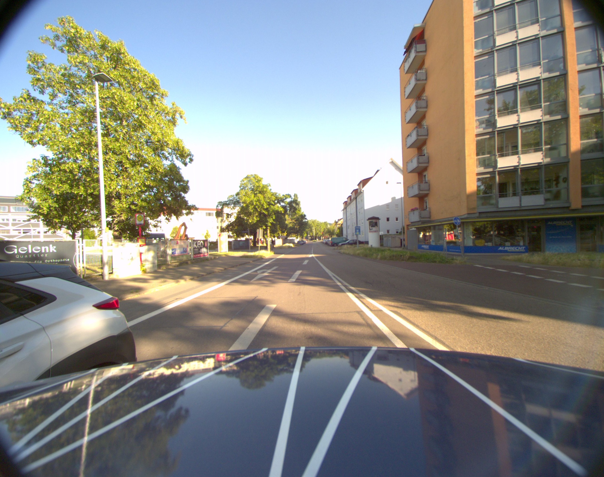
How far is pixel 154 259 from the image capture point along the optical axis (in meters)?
11.7

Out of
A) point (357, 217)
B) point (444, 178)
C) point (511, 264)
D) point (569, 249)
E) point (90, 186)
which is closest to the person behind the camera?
point (90, 186)

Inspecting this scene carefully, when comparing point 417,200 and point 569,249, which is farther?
point 417,200

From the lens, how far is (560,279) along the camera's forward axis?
320 inches

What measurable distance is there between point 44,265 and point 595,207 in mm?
27612

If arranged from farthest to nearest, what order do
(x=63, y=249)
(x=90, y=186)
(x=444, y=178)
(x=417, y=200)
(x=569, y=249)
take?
(x=417, y=200) → (x=444, y=178) → (x=569, y=249) → (x=90, y=186) → (x=63, y=249)

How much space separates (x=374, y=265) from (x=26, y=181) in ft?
65.7

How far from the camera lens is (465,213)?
15893 mm

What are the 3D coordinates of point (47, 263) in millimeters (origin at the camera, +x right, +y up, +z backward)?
(-9068, -804, -7528)

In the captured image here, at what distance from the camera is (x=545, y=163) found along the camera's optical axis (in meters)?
13.6

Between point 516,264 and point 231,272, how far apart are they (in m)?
16.3

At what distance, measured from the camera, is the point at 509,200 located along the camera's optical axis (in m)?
14.3

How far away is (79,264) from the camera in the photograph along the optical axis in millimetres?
8363

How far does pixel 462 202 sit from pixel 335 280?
46.6ft

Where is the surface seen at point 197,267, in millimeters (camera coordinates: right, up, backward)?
(-7075, -1780, -14243)

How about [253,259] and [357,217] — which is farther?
[357,217]

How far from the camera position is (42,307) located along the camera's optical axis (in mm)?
1477

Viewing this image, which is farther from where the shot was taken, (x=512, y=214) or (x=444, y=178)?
(x=444, y=178)

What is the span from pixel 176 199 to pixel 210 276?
6.73 meters

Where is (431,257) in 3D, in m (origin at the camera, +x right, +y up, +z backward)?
(8.33, -1.11, -13.74)

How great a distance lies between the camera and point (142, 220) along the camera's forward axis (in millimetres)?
10863

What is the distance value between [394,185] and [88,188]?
4838 cm

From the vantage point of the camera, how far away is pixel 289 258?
20203 mm
